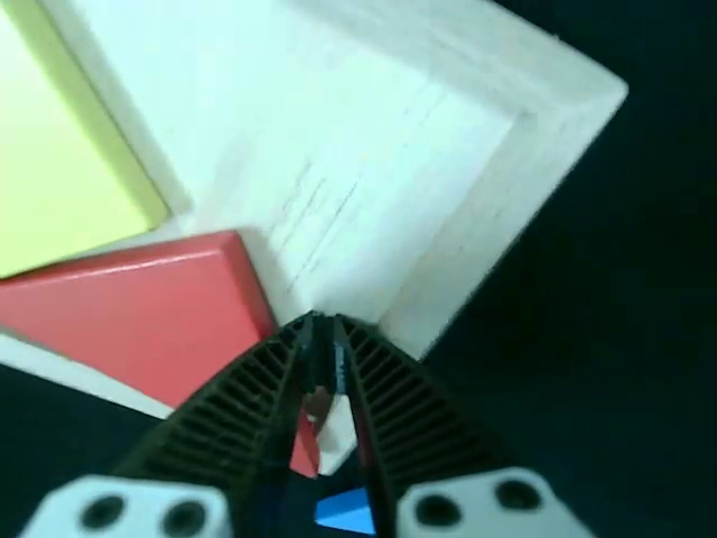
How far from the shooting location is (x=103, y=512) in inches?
2.98

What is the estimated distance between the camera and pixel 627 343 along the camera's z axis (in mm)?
124

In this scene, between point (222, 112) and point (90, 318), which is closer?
point (222, 112)

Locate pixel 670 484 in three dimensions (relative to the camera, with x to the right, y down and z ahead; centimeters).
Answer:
(9.7, 6.8, 15.5)

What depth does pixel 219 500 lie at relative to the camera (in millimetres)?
75

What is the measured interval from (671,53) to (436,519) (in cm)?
8.9

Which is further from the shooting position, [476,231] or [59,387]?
[59,387]

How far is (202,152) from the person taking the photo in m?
0.110

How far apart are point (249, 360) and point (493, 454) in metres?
0.053

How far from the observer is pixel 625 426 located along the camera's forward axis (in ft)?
0.464

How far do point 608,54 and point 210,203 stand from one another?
0.086 m

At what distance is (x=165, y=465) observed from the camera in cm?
8.4

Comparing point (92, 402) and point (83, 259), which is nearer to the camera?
point (83, 259)

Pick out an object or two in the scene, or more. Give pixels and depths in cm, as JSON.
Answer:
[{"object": "red triangle", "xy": [147, 325], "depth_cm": 12.7}]

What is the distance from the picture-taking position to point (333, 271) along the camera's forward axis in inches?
4.92

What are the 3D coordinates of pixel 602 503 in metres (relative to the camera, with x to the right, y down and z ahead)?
(0.079, 0.077, 0.162)

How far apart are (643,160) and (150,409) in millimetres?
139

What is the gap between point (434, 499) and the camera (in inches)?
3.01
